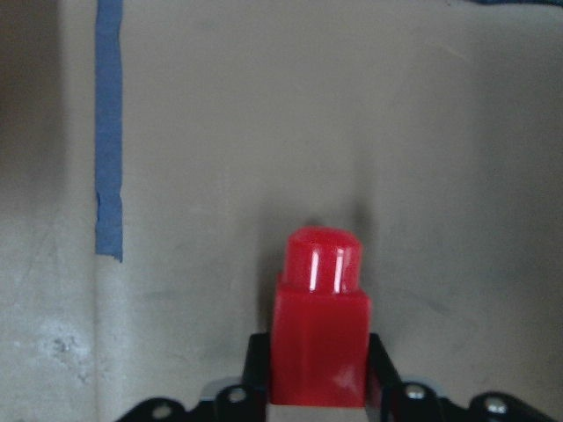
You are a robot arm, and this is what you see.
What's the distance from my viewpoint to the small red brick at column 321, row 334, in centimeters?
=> 13.4
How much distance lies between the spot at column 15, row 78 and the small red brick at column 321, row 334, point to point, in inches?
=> 5.7
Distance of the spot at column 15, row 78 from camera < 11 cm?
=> no
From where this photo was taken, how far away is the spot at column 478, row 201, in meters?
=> 0.166
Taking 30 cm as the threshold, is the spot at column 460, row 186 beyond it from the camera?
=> no
